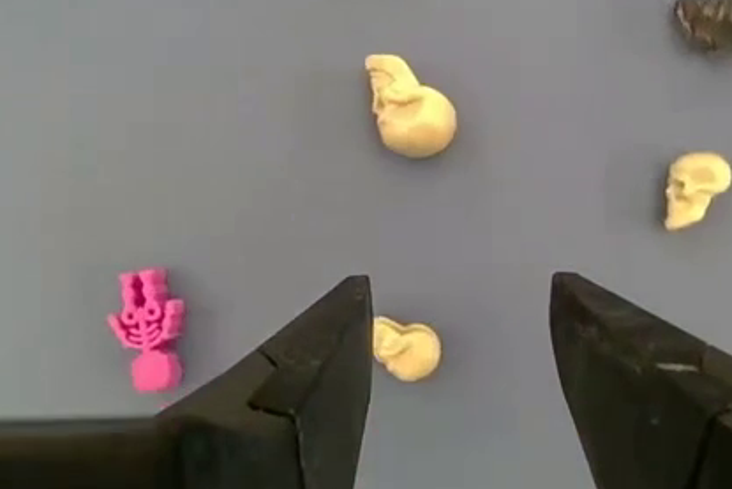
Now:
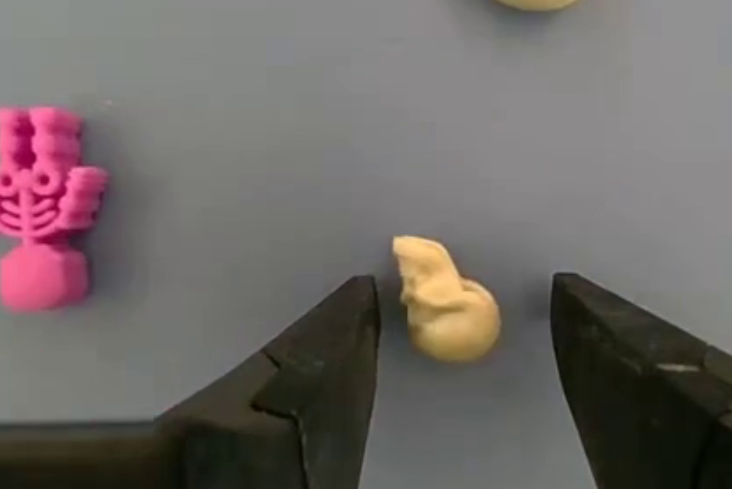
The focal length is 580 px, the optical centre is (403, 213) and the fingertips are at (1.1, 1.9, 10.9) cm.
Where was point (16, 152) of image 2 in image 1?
[134, 298]
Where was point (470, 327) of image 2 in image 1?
[420, 352]
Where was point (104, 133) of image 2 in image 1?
[180, 277]
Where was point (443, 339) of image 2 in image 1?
[397, 366]
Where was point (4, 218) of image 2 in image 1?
[131, 338]
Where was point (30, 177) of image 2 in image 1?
[144, 311]
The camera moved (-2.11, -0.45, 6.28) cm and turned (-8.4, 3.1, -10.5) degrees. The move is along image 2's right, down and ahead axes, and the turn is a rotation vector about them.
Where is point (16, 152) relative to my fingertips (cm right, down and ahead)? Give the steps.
In image 1: (134, 298)
Lens distortion: small
Without the rotation = (134, 298) rotated by (8.4, -3.1, 10.5) degrees = (93, 160)
Disparity in x = 93 - 16 = 77 px
Pixels from centre = 93 - 403 = -310 px
Depth = (focal length * move right - pixels from centre * move ahead) / disparity = (580 * (-2.11) - (-310) * 6.28) / 77 = (-1223.8 - (-1946.8)) / 77 = 723 / 77 = 9.4 cm
Right of the camera = (x - centre x) * depth / focal length = (16 - 403) * 9.4 / 580 = -6.3 cm
Down from the camera = (y - centre y) * depth / focal length = (152 - 213) * 9.4 / 580 = -1.0 cm
Offset = (right, down, depth) - fingertips = (-6.3, -1.0, 9.4) - (1.1, 1.9, 10.9) = (-7.4, -2.9, -1.5) cm
Between the fingers? no
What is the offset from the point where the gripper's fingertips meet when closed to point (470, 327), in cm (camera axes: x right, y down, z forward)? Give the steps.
In image 1: (420, 352)
Lens distortion: small
Without the rotation = (420, 352) rotated by (8.4, -3.1, 10.5) degrees = (371, 263)
Disparity in x = 371 - 470 = -99 px
Pixels from centre = 371 - 403 = -32 px
Depth = (focal length * move right - pixels from centre * move ahead) / disparity = (580 * (-2.11) - (-32) * 6.28) / (-99) = (-1223.8 - (-200.96)) / (-99) = -1022.84 / (-99) = 10.3 cm
Right of the camera = (x - centre x) * depth / focal length = (470 - 403) * 10.3 / 580 = 1.2 cm
Down from the camera = (y - centre y) * depth / focal length = (327 - 213) * 10.3 / 580 = 2.0 cm
Offset = (right, down, depth) - fingertips = (1.2, 2.0, 10.3) - (1.1, 1.9, 10.9) = (0.1, 0.1, -0.6) cm
Between the fingers? yes
